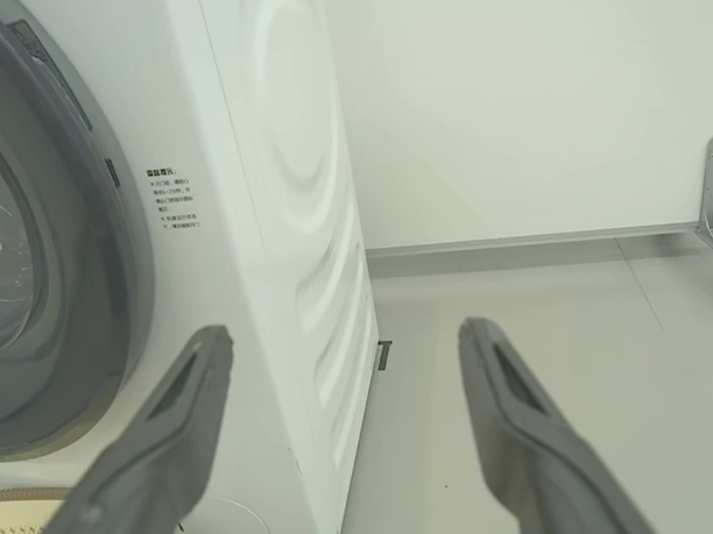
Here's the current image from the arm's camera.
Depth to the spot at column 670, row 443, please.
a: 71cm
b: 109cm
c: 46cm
a
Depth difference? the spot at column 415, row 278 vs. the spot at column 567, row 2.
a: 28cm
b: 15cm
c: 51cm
a
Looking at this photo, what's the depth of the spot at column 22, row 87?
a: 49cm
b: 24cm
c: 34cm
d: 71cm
c
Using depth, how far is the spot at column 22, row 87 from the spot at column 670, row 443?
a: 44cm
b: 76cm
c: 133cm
b
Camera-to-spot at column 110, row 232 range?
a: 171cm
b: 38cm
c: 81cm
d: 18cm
b
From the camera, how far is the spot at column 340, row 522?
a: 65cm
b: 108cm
a
